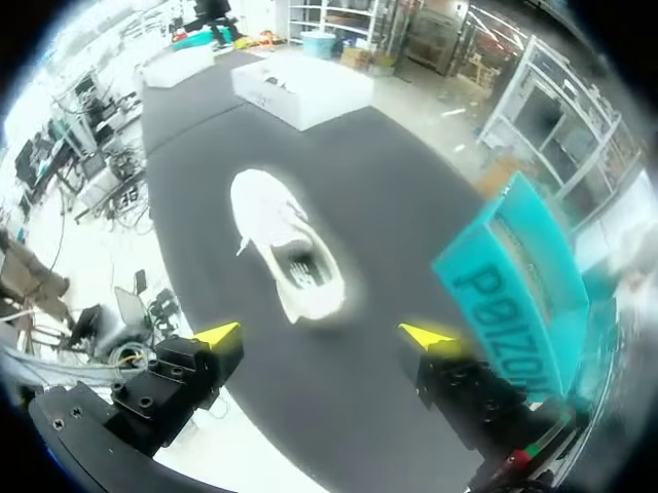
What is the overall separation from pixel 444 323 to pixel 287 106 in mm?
588

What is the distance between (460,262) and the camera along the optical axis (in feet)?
0.959

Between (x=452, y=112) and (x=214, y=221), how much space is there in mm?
3303

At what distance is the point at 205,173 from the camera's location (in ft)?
1.366

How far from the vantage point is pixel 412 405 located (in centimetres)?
26.3

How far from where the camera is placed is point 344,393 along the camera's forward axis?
10.63 inches

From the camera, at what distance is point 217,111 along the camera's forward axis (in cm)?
52.9

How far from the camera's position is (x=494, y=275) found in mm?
238

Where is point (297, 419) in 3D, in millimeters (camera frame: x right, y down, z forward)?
(-36, 255, 247)

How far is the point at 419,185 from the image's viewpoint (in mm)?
452

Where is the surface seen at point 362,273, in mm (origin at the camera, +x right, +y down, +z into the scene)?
(66, 43, 352)

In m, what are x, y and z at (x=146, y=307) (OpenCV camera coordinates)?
(-0.921, 0.313, 0.832)

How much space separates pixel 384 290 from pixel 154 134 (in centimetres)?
80.9

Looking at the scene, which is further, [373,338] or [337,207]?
[337,207]

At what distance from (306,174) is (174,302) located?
3.020 ft

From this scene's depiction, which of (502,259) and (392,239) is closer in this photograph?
(502,259)

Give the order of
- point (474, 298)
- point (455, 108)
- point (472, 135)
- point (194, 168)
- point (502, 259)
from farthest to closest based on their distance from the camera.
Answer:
point (455, 108) → point (472, 135) → point (194, 168) → point (474, 298) → point (502, 259)

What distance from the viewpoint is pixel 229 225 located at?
0.367 m

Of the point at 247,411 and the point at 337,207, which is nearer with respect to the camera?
the point at 247,411

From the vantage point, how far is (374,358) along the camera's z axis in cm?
29.6

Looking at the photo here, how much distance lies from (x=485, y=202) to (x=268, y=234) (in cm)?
56.1

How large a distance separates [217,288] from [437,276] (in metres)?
0.383

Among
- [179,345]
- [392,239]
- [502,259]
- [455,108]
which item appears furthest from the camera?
[455,108]
